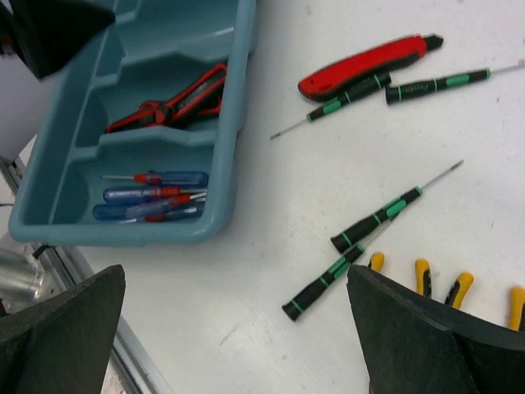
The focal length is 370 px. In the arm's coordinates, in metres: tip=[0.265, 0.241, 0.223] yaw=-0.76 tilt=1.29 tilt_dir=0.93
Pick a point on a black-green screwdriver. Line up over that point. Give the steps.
Black-green screwdriver: pixel (418, 89)
Going straight down, the gripper lands at: (337, 336)
Offset right in the picture ≈ 0.116 m
Offset up in the picture ≈ 0.238 m
Picture right, in the arm's axes = (cos(yaw), sin(yaw)) = (cos(-0.76), sin(-0.76)) = (0.725, -0.689)
Picture up, in the arm's axes = (-sin(yaw), cos(yaw)) = (0.689, 0.725)
Move = offset right * picture right + offset up * picture up = 0.116 * (0.725, -0.689) + 0.238 * (0.689, 0.725) = (0.248, 0.093) m
Target = tip + move = (0.265, 0.241) + (0.248, 0.093) = (0.513, 0.334) m
Distance to move = sqrt(0.248^2 + 0.093^2) = 0.265 m
Lined up to begin with (within 0.02 m)? 0.265 >= 0.02, so no
